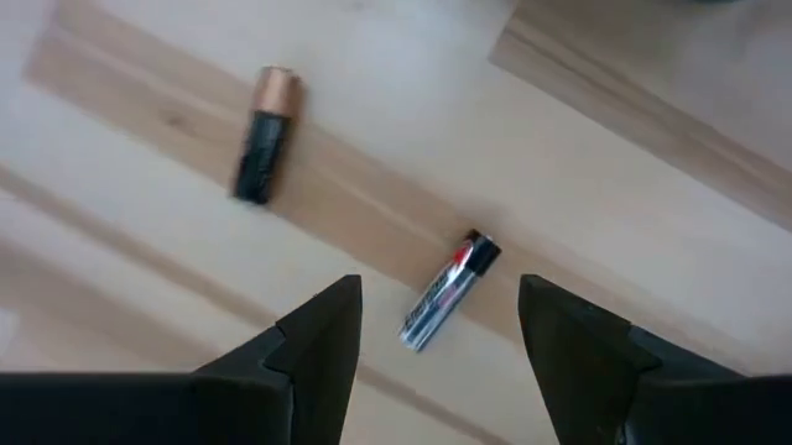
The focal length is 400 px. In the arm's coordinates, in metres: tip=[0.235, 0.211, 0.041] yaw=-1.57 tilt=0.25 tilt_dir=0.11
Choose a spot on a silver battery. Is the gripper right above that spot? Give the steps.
Silver battery: at (448, 293)
Where the gripper would land: (433, 260)
Gap right in the picture ≈ 0.004 m
Gap up in the picture ≈ -0.009 m
Picture right, in the arm's axes = (cos(yaw), sin(yaw)) = (cos(-1.57), sin(-1.57)) = (0.001, -1.000)
Picture up, in the arm's axes = (-sin(yaw), cos(yaw)) = (1.000, 0.001)
Move = gap right × picture right + gap up × picture up = 0.004 × (0.001, -1.000) + (-0.009) × (1.000, 0.001) = (-0.009, -0.004) m
New position = tip + move = (0.235, 0.211) + (-0.009, -0.004) = (0.226, 0.207) m
Distance to move = √((-0.009)² + (-0.004)²) = 0.010 m
Lined up (within 0.02 m)? 0.010 < 0.02, so yes
